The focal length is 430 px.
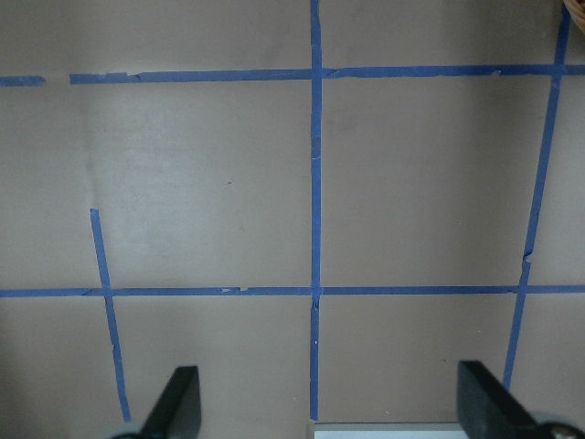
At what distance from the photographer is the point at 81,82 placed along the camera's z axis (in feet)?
1.41

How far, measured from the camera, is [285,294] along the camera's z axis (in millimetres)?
499

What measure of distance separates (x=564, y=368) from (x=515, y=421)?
515 millimetres

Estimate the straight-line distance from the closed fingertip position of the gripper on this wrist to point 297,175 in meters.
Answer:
0.31

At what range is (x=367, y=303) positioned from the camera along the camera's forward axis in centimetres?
50.0

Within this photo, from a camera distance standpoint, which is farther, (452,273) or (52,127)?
(452,273)

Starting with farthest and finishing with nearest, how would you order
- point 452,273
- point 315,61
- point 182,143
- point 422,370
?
point 422,370 → point 452,273 → point 182,143 → point 315,61

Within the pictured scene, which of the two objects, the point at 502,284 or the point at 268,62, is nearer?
the point at 268,62

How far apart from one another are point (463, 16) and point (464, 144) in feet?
0.40

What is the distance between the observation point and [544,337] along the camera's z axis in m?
0.51

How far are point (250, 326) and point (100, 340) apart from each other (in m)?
0.19

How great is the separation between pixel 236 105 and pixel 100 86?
139 millimetres

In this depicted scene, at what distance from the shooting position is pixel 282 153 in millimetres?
447

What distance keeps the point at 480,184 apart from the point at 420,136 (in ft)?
0.28

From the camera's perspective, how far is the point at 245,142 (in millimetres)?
444

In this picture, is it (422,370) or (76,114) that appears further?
(422,370)

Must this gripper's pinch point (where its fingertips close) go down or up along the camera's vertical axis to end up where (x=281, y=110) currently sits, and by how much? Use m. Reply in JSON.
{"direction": "up", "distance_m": 0.169}

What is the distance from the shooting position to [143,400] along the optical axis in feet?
1.81

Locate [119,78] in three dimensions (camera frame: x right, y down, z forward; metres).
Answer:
(-0.176, -0.142, 0.427)

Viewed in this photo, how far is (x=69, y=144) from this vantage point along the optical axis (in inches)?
17.69

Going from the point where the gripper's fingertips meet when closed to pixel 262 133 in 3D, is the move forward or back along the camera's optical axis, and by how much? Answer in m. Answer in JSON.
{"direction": "forward", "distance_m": 0.281}

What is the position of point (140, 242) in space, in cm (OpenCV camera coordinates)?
(-17.5, 2.6, 48.2)

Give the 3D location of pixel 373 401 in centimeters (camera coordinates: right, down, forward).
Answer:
(10.1, 23.3, 54.4)

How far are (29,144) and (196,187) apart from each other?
0.18 metres

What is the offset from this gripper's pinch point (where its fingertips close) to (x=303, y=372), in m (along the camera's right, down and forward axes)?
(-0.001, 0.134, 0.373)

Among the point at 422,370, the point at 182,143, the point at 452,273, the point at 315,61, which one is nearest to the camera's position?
the point at 315,61

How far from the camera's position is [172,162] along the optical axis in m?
0.45
